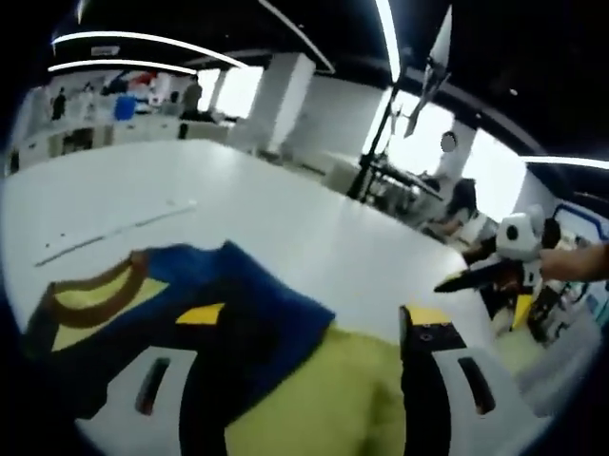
### I want to know how far the broad white table at (285, 228) is from the camera.
a) 74 cm
b) 34 cm
b

### depth from camera for pixel (245, 85)
a) 415 cm
b) 618 cm
a

### Estimate the distance that separates the broad white table at (285, 228) and pixel (380, 287).
a) 10 cm
b) 18 cm
b

